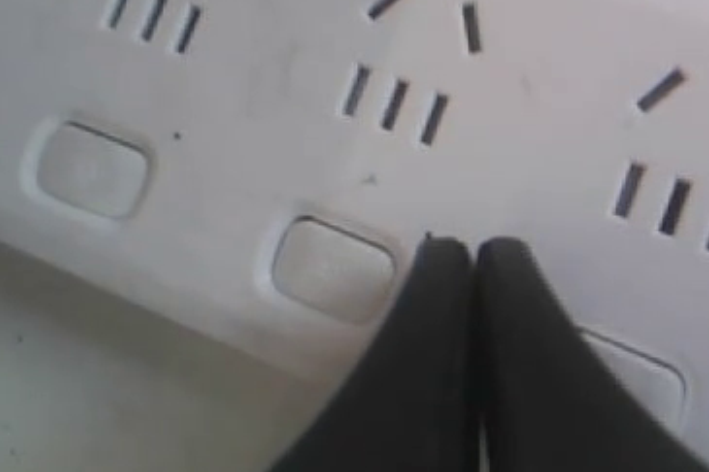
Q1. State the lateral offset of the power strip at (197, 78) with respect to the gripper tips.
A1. left by 35 millimeters

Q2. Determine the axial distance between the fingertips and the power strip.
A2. ~25 millimeters

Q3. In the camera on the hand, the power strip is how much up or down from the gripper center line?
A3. up by 30 millimeters

